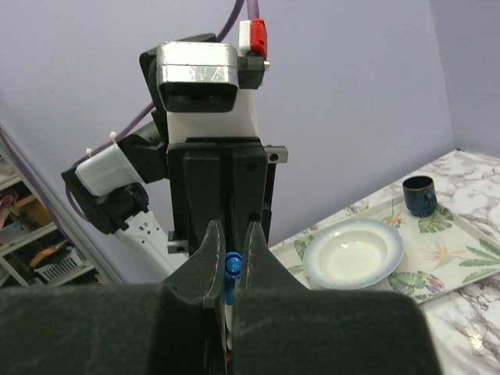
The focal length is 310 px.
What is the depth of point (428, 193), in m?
0.668
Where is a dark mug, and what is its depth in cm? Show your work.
Pixel: (420, 201)
Endpoints: (416, 177), (423, 217)
Apparent size = sqrt((423 - 416)^2 + (217 - 177)^2) = 41 px
Physical size ≈ 9.2 cm
Distance = focal length * physical size / apparent size = 310 * 9.2 / 41 = 69.6 cm
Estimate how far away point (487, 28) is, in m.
0.664
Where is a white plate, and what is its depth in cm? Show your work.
Pixel: (355, 253)
Endpoints: (304, 258), (403, 250)
Apparent size = sqrt((403 - 304)^2 + (258 - 250)^2) = 99 px
Physical size ≈ 20.0 cm
Distance = focal length * physical size / apparent size = 310 * 20.0 / 99 = 62.6 cm
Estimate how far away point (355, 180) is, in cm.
89.2
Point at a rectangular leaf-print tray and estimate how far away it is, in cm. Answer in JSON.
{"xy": [448, 255], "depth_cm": 56.8}
